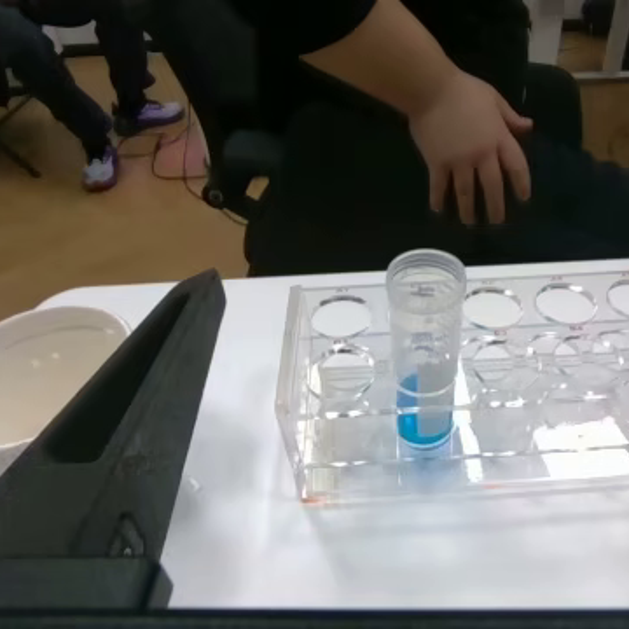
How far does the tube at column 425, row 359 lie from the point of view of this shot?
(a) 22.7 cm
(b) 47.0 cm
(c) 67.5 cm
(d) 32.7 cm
(a)
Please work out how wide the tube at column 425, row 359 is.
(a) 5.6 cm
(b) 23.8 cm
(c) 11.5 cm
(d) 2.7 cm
(d)
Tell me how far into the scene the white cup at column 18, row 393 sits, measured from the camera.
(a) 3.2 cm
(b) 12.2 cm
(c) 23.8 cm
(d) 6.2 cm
(c)
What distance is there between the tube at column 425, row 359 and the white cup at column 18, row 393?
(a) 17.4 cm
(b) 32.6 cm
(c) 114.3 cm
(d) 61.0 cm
(a)
